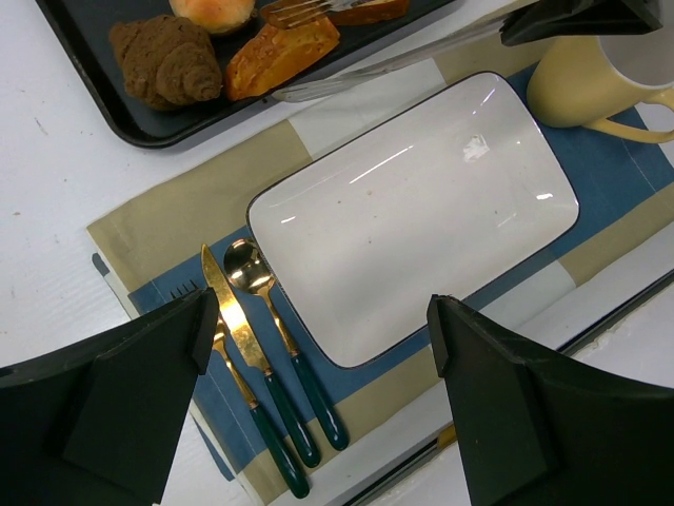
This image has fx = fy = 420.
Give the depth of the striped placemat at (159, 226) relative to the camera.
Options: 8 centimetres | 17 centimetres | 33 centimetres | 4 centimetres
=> 33 centimetres
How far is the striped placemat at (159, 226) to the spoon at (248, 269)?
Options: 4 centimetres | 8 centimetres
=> 8 centimetres
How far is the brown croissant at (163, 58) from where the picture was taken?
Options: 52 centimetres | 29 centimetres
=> 29 centimetres
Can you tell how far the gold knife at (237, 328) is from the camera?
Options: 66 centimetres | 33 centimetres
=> 33 centimetres
